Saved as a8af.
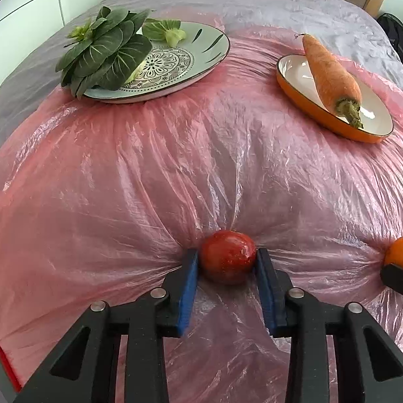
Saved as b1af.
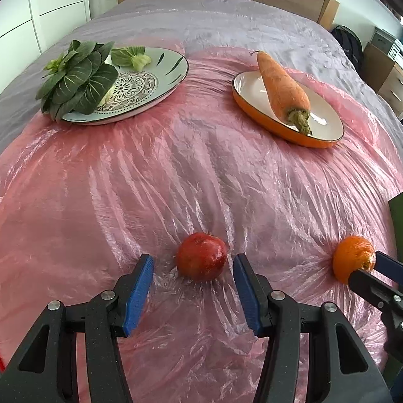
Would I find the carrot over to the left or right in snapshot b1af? right
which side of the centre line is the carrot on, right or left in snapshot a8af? right
